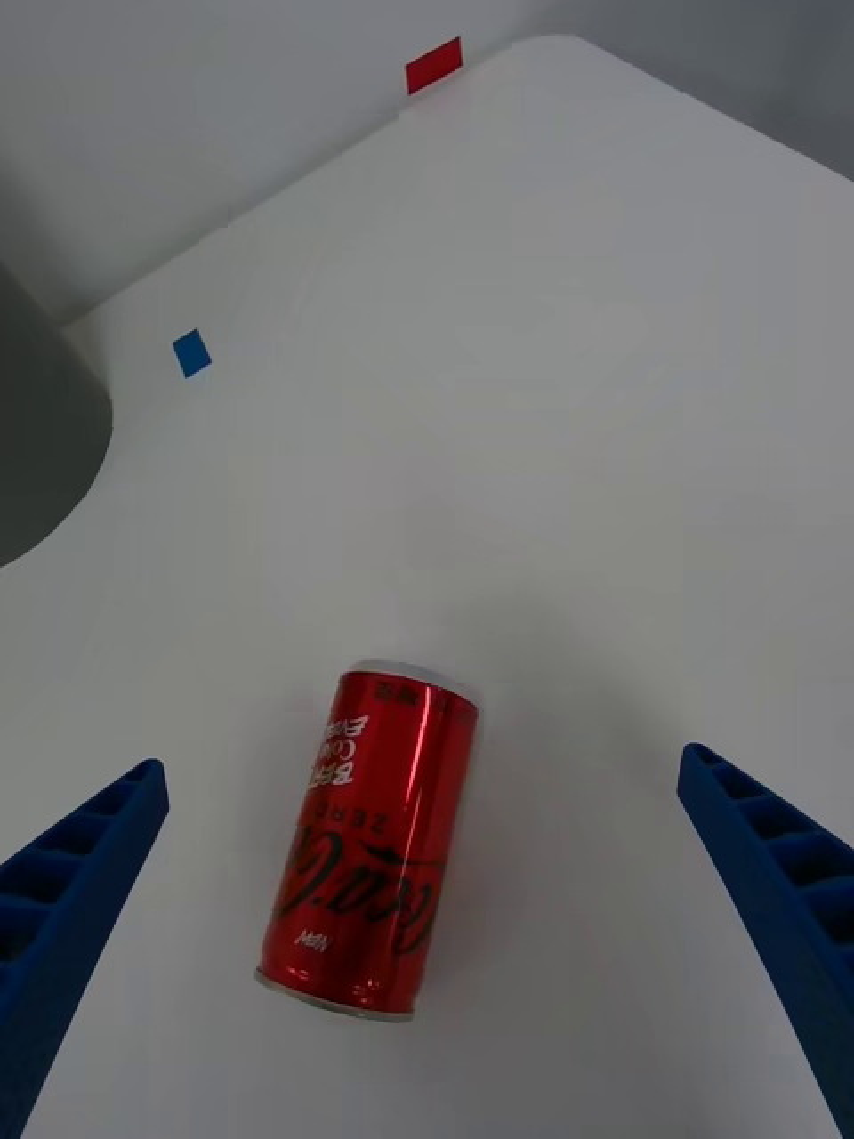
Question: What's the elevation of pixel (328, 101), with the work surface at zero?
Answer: 2.9cm.

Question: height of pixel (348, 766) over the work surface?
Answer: 5.1cm.

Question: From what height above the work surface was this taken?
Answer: 26.5cm.

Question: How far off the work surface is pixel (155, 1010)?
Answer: 0.0cm.

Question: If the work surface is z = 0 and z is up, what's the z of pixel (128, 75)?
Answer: 9.9cm.

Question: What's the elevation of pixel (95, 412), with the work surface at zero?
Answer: 1.6cm.

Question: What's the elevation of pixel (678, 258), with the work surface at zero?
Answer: 0.0cm.

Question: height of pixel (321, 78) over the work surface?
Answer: 4.3cm.

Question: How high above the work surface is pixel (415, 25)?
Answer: 4.2cm.

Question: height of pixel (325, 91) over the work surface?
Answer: 3.6cm.

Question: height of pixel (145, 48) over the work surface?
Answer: 10.5cm.

